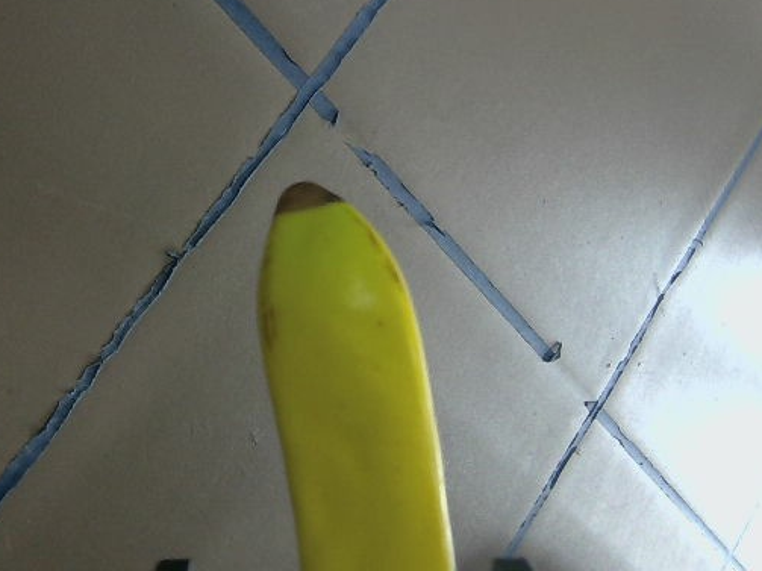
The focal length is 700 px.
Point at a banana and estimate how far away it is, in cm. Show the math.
Location: (340, 324)
Edge pixels: (271, 395), (425, 367)
Size in pixels = sqrt((425 - 271)**2 + (395 - 367)**2) = 157 px
Actual size ~ 3.4 cm
Distance from the camera = focal length * actual size / size in pixels = 700 * 3.4 / 157 = 15.2 cm
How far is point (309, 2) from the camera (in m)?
0.36
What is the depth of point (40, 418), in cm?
32.9
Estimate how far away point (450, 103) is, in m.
0.43
